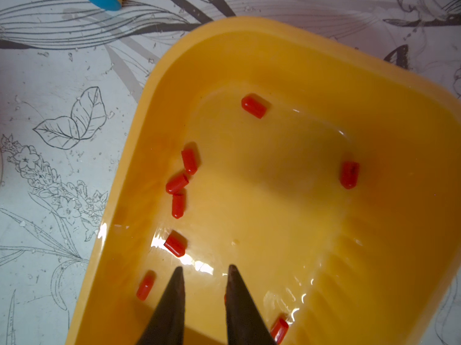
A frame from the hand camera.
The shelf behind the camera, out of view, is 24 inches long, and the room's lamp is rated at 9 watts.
**Question:** how much do we shift the wrist sideways to center the fingers on the yellow tray located at (138, 172)
**Answer:** 3.8cm left

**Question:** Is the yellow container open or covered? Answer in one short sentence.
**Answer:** The yellow container is open at the top.

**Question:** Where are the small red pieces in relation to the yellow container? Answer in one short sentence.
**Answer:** The small red pieces are inside the yellow container.

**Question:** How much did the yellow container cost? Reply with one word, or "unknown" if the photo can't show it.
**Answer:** Unknown

**Question:** My hand camera: how far up or down to the yellow tray located at (138, 172) from my aim?
**Answer:** 3.1cm up

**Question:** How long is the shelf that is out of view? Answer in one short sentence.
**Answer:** The shelf is 24 inches long.

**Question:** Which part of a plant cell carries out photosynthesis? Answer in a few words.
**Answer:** The chloroplast

